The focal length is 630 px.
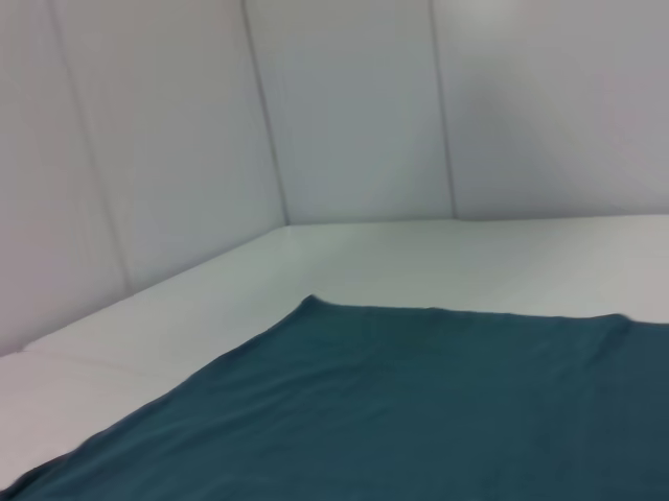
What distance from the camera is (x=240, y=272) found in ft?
3.423

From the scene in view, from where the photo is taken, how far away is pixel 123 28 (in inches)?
40.18

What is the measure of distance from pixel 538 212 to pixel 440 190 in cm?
17.1

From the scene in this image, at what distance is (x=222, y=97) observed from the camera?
1.181 metres

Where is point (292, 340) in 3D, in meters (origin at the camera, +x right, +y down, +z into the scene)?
(-0.054, 0.100, 0.712)

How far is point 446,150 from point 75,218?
598mm

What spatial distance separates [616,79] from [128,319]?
763mm

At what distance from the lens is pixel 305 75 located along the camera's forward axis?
116.8 centimetres

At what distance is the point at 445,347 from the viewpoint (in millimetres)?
616

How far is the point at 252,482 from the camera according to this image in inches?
18.34

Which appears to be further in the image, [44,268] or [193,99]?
[193,99]

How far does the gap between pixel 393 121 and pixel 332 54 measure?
6.39 inches

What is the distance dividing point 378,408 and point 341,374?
0.082 m

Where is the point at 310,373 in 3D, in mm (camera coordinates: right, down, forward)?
(-29, 119, 622)

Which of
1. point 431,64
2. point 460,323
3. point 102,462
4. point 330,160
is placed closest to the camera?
point 102,462

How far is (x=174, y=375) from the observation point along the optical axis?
0.694 meters

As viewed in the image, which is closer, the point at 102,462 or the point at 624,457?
the point at 624,457

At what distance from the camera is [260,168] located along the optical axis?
4.153 feet

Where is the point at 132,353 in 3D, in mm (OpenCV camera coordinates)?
(-257, 125, 786)

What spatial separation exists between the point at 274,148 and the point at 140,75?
1.023 ft

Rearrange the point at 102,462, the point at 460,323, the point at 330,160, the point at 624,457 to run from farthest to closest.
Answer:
the point at 330,160, the point at 460,323, the point at 102,462, the point at 624,457

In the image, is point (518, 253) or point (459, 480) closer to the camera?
point (459, 480)

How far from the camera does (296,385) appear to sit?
604 mm
